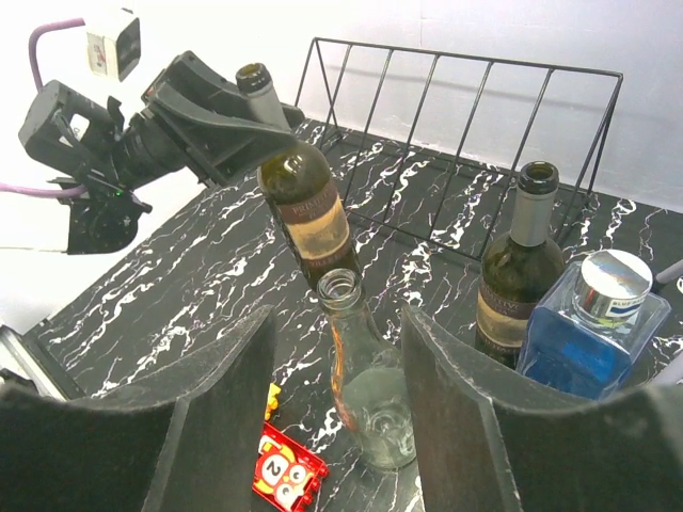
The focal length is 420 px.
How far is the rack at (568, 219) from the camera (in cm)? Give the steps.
True size ≈ 31.4 cm
Edge pixels: (441, 248), (463, 55)
Size in the image = √((463 - 441)² + (248 - 55)²) = 194 px
Depth = focal length · true size / size in the image = 420 · 31.4 / 194 = 68.0 cm
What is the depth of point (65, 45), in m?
0.649
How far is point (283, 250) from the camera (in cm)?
72.4
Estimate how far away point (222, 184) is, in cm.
38.7
